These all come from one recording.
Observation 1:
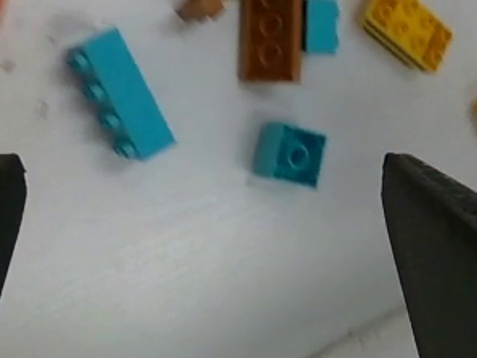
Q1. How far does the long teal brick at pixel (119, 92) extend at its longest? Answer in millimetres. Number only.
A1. 62

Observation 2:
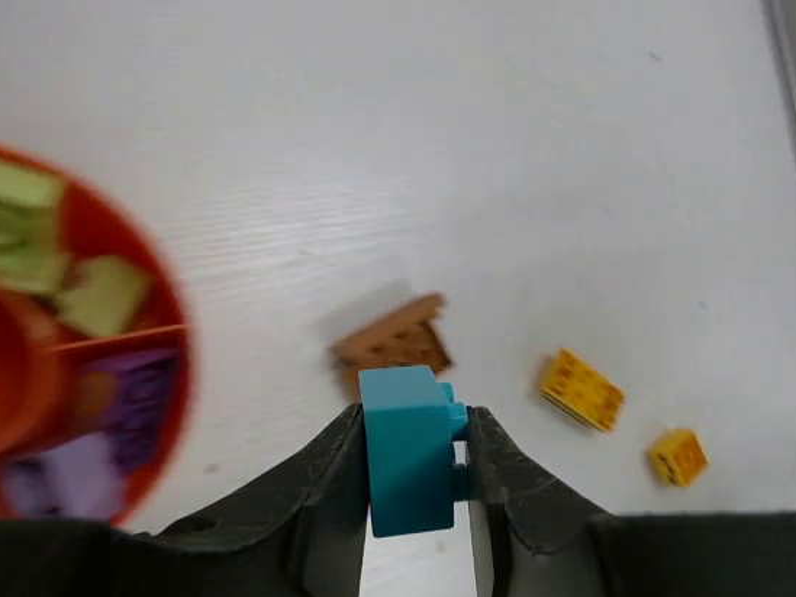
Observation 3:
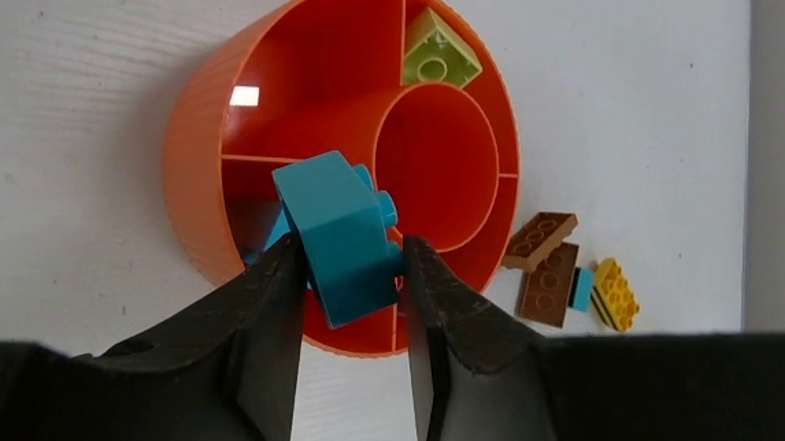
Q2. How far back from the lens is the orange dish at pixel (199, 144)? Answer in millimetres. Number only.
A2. 187

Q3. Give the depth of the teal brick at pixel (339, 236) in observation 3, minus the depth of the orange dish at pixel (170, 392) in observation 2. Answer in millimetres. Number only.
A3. -90

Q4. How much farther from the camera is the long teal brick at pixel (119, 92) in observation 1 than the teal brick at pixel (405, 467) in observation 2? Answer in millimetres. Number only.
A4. 167

